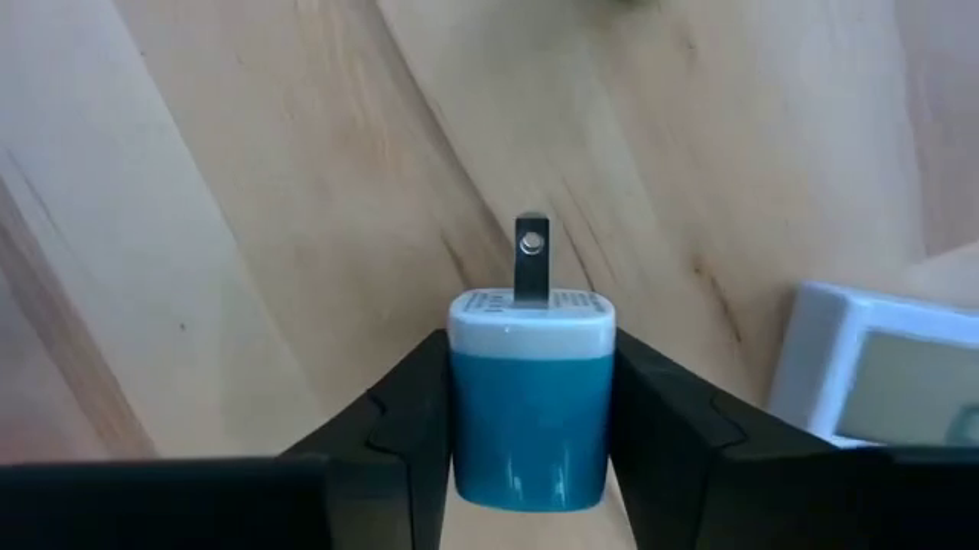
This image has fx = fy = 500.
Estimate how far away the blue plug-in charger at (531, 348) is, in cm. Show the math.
True size ≈ 5.1 cm
Endpoints: (531, 216), (531, 511)
Size in the image = 511 - 216 = 295 px
Distance = focal length * true size / size in the image = 500 * 5.1 / 295 = 8.6 cm
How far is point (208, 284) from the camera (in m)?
0.118
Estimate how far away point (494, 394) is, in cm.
8.2
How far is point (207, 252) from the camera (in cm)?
11.7
